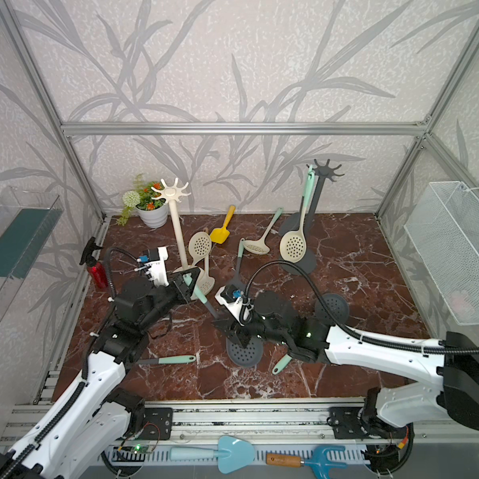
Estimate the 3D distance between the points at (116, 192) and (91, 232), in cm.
20.2
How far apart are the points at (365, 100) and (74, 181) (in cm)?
103.3
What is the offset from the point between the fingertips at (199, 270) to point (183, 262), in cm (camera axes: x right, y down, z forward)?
-6.8, -0.7, 18.1
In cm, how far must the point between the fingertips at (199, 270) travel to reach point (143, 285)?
19.4
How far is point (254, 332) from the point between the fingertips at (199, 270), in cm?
20.5
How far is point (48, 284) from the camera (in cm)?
93.1
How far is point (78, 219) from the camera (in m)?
1.113
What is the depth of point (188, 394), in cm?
79.7
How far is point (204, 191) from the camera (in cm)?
118.9
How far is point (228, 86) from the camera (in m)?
0.881
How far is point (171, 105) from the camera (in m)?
0.920
